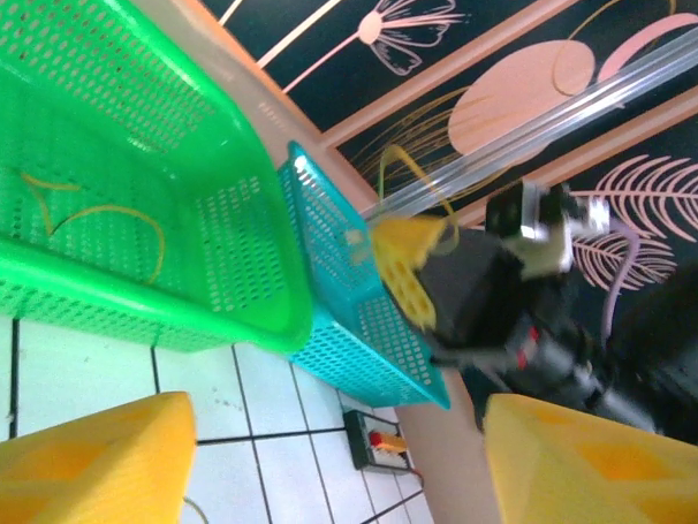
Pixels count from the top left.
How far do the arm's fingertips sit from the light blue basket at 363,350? Close to 15.2 in.
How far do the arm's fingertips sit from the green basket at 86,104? Close to 15.1 in.
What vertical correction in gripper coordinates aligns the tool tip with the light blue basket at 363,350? You'd move 9.1 in down.
